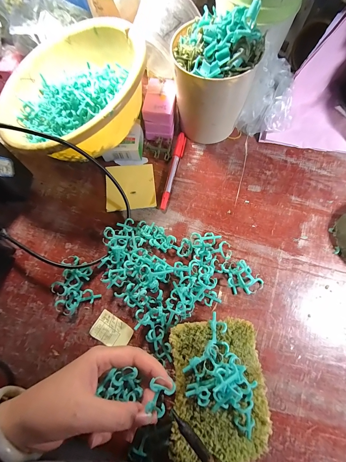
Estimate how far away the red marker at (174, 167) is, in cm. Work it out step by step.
Opposite edges: (183, 133), (162, 211)
Physical span across the view ≈ 12.6 cm
Span in pixels = √((183 − 162)² + (211 − 133)²) = 81 px
Focal length ≈ 220 px
Depth = focal length × physical span ÷ span in pixels = 220 × 12.6 ÷ 81 = 34.2 cm
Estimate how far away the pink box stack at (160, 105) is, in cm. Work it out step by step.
Opposite edges: (157, 78), (154, 140)
Physical span across the view ≈ 10.0 cm
Span in pixels = √((157 − 154)² + (140 − 78)²) = 62 px
Depth = focal length × physical span ÷ span in pixels = 220 × 10.0 ÷ 62 = 35.5 cm
